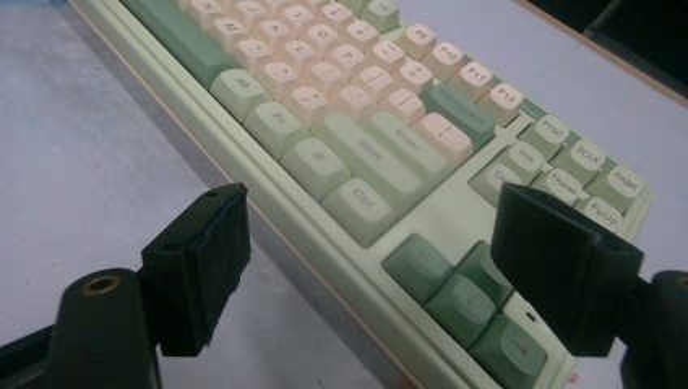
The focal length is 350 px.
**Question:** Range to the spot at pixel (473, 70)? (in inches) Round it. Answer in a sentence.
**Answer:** The spot at pixel (473, 70) lies at roughly 7 in from the camera.

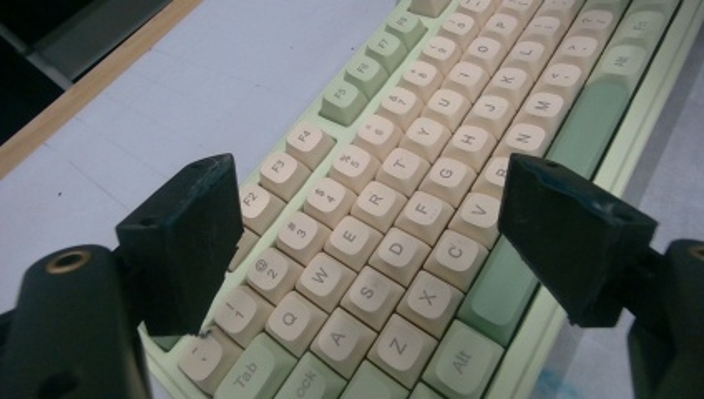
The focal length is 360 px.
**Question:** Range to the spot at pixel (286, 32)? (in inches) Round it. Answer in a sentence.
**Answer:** The spot at pixel (286, 32) lies at roughly 11 in from the camera.

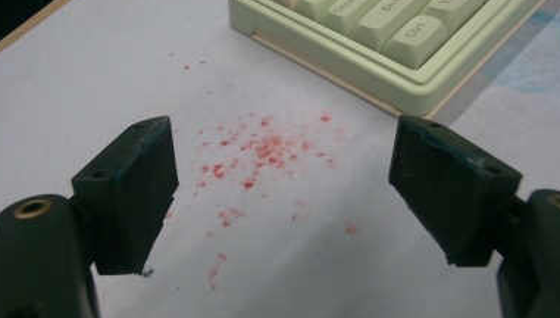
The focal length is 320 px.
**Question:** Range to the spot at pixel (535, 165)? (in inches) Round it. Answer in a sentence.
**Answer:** The spot at pixel (535, 165) lies at roughly 5 in from the camera.

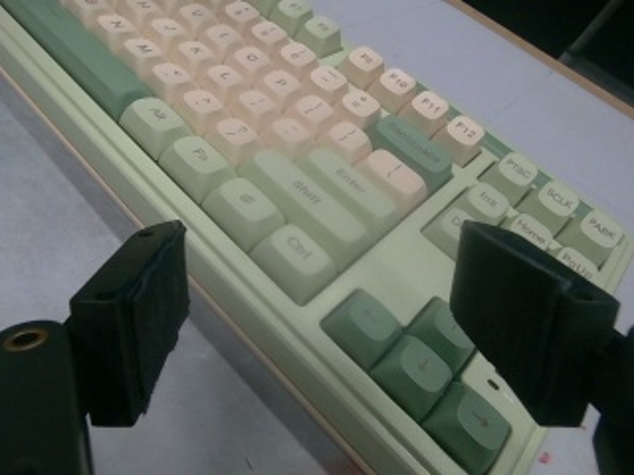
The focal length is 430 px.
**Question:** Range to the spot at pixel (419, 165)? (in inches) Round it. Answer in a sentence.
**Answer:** The spot at pixel (419, 165) lies at roughly 7 in from the camera.

